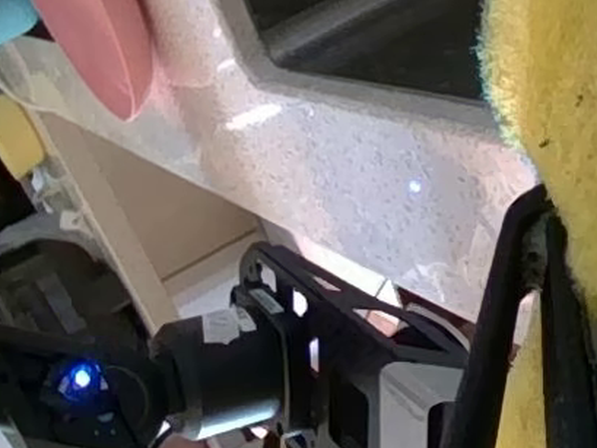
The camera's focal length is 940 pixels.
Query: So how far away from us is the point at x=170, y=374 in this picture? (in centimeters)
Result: 68 centimeters.
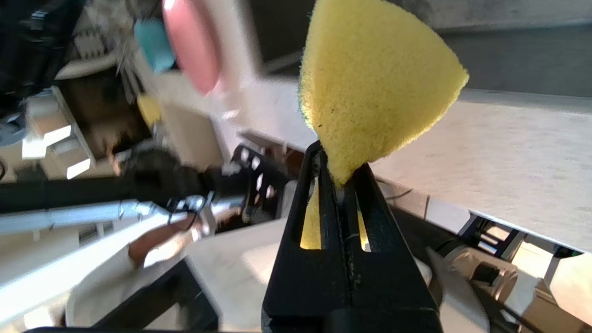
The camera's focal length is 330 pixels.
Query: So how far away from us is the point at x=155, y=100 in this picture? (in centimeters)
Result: 140 centimeters.
